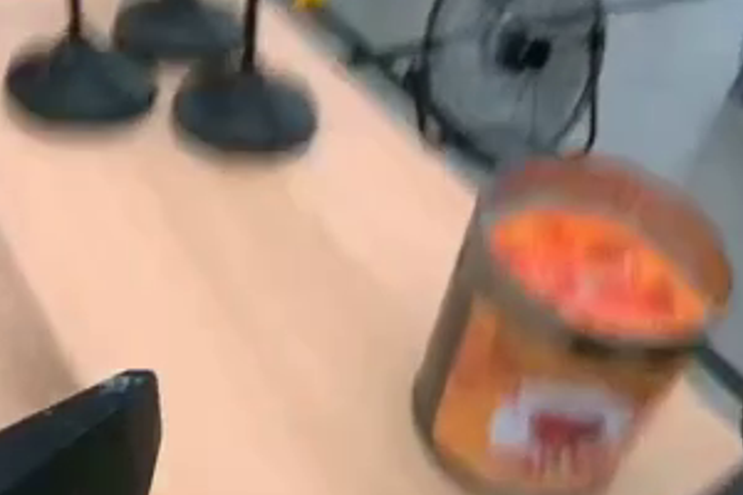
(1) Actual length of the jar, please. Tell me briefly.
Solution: From one end to the other, the jar is roughly 0.11 meters.
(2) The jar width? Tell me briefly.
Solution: The jar measures 0.07 meters across.
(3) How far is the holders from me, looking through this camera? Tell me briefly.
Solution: The distance between the lens and the holders is 0.37 meters.
